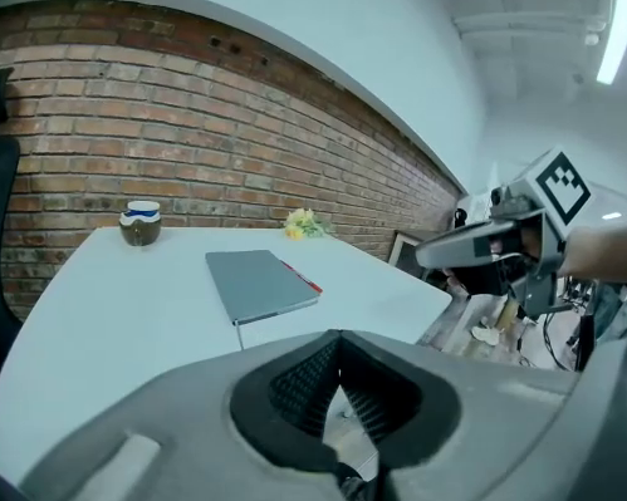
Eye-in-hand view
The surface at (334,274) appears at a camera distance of 45.9 cm.
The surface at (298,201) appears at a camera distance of 86.5 cm.
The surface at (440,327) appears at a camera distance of 150.2 cm.
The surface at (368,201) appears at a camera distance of 115.1 cm.
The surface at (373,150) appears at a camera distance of 100.3 cm.
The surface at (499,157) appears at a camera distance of 180.6 cm.
